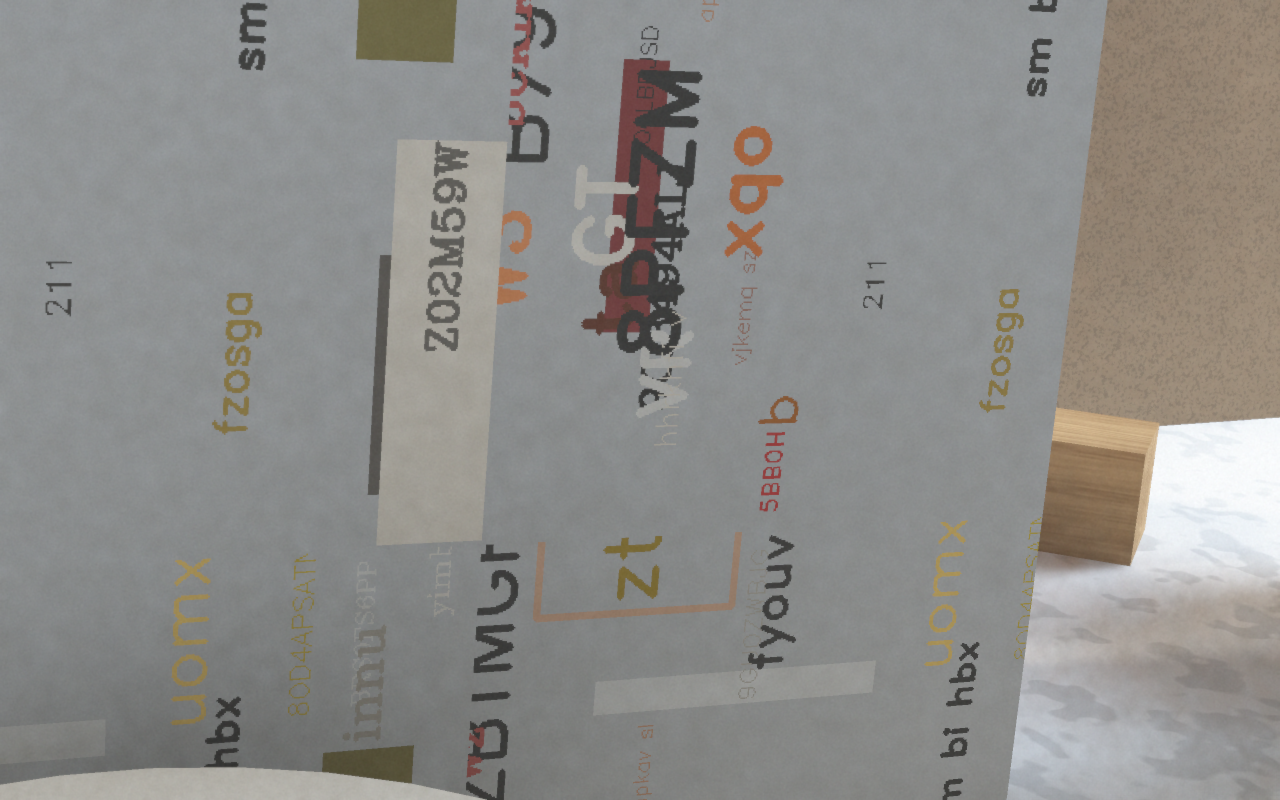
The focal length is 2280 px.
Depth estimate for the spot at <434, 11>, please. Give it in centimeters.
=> I'd say 22.0 centimetres.
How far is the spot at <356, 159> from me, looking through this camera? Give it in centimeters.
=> Maybe 22.1 centimetres.
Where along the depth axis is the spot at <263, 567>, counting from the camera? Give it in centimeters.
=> About 22.8 centimetres.
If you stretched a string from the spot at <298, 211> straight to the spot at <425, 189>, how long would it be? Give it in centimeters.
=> I get 1.3 centimetres.
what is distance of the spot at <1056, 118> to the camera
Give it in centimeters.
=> Depth: 25.0 centimetres.
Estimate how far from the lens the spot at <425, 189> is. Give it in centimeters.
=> The camera is 22.4 centimetres from the spot at <425, 189>.
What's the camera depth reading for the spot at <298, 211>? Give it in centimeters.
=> It's 22.0 centimetres away.
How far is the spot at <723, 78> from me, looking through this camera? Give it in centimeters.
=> Around 23.3 centimetres.
